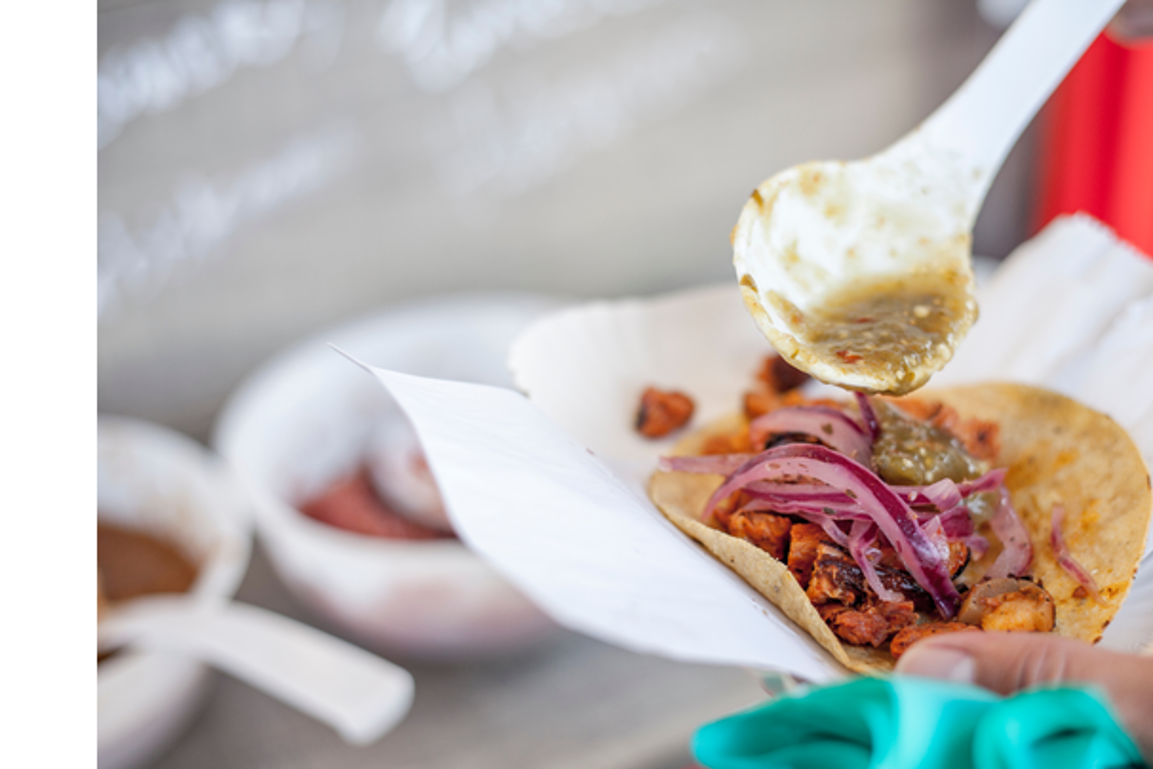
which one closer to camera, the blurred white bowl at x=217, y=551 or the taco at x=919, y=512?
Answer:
taco
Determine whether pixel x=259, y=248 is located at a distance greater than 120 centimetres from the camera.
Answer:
no
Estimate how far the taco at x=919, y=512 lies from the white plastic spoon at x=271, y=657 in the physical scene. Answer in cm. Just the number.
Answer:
22.2
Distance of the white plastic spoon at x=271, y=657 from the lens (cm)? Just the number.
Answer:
35.9
